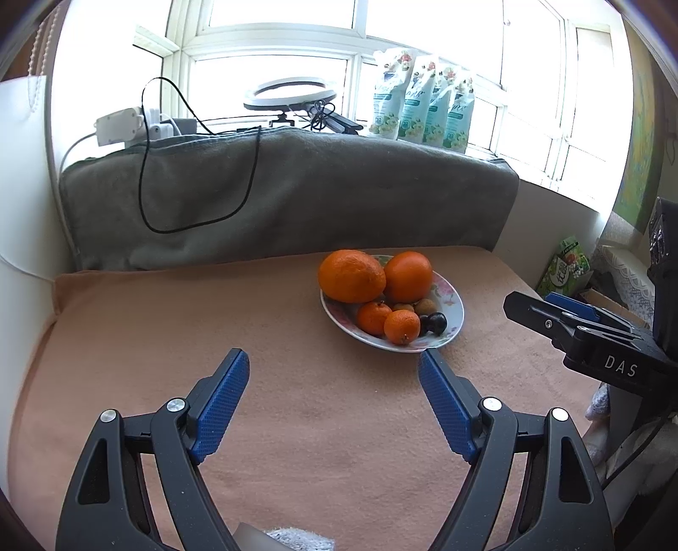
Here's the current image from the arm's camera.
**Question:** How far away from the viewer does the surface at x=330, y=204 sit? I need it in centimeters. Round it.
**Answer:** Roughly 34 centimeters from the viewpoint.

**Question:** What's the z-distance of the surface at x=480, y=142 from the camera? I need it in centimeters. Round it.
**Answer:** Close to 114 centimeters.

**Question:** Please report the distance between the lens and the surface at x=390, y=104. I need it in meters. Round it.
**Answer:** I'd say 0.44 meters.

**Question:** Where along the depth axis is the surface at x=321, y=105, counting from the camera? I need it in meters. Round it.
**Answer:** The surface at x=321, y=105 sits about 0.37 meters away.

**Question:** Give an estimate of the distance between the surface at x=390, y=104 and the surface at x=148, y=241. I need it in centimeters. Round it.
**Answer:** About 51 centimeters, straight-line.

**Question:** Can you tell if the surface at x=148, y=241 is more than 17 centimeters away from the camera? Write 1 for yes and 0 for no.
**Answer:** 1

